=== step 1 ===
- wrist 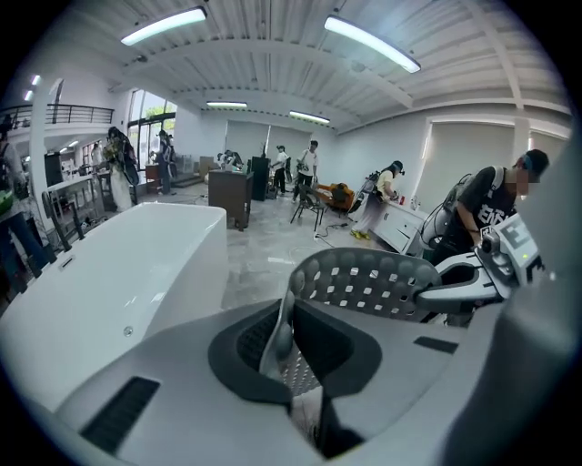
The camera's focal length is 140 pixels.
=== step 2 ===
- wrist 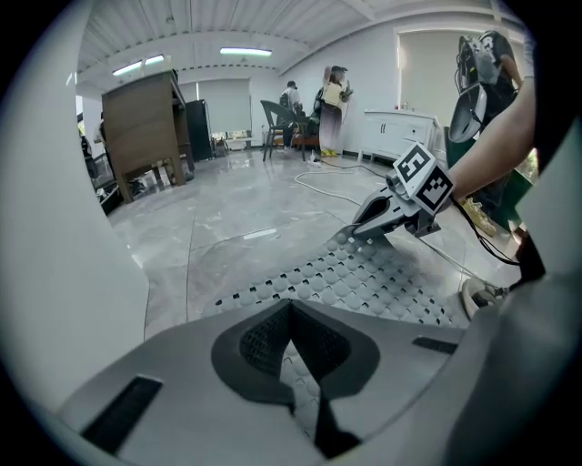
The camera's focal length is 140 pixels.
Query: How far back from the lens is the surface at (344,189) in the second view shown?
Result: 0.62 m
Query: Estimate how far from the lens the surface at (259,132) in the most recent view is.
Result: 4.02 m
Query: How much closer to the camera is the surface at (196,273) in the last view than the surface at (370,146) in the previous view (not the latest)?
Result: 2.74 m
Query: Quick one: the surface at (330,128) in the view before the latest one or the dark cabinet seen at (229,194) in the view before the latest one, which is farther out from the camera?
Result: The surface at (330,128) in the view before the latest one
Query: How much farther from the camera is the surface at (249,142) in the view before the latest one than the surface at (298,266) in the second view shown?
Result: 4.05 m
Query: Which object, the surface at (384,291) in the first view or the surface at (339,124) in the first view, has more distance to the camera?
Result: The surface at (339,124) in the first view
